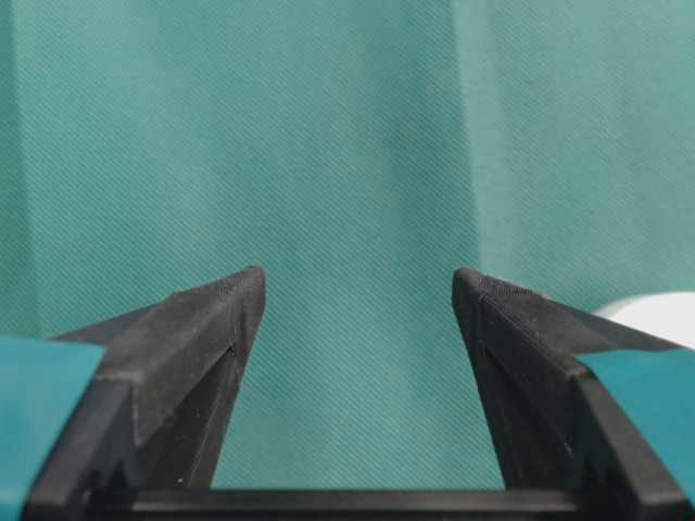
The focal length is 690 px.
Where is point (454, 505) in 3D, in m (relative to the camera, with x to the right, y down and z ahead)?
(0.012, 0.025, 0.070)

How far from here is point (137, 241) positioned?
0.721ft

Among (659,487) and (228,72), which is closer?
(659,487)

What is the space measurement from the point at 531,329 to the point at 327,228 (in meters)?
0.124

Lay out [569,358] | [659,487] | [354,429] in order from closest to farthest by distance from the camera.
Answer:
1. [659,487]
2. [569,358]
3. [354,429]

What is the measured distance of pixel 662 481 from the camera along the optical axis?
65 mm

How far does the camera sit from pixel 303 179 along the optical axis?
0.222 m

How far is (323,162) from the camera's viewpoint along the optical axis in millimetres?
222

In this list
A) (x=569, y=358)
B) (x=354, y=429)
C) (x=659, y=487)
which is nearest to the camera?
(x=659, y=487)

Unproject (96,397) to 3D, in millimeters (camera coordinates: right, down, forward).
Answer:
(-26, 16, 76)

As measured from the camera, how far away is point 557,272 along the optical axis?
8.61 inches

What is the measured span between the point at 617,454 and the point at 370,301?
0.492ft

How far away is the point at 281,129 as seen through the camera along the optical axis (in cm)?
22.3

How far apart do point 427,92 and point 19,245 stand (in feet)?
0.459

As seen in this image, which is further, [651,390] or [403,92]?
[403,92]

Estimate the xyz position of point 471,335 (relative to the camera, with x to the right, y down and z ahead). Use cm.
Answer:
(2.8, 1.6, 14.3)

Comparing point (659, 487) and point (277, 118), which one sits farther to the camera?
point (277, 118)

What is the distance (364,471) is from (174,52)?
0.147 m

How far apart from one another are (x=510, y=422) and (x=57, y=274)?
0.507 ft

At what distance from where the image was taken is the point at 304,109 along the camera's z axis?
0.224 meters

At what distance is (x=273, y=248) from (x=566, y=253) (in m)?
0.093

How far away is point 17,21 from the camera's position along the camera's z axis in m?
0.226

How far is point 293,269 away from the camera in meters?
0.219
